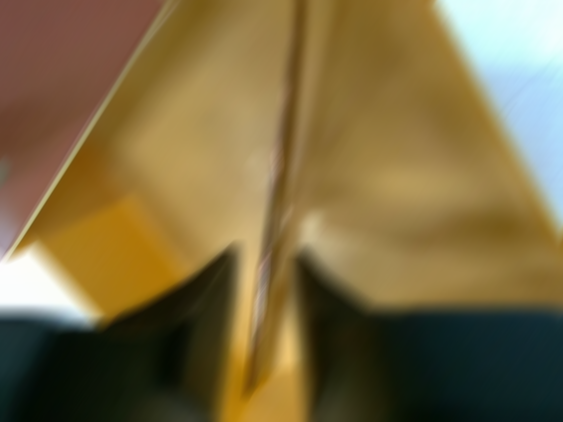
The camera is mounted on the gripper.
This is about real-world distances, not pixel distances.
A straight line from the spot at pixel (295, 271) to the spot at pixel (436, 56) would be 115 mm long.
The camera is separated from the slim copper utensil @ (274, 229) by 176 mm.
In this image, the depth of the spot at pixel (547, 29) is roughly 106 mm.
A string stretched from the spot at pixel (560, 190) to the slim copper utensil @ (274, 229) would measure 118 mm.
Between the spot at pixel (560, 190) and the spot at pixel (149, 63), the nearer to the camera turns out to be the spot at pixel (560, 190).
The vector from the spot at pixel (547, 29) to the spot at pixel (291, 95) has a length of 88 mm.
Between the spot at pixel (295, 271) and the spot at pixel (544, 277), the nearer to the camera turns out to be the spot at pixel (544, 277).
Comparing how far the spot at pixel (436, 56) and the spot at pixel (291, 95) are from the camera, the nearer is the spot at pixel (436, 56).
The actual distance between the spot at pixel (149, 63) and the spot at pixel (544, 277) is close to 197 mm.
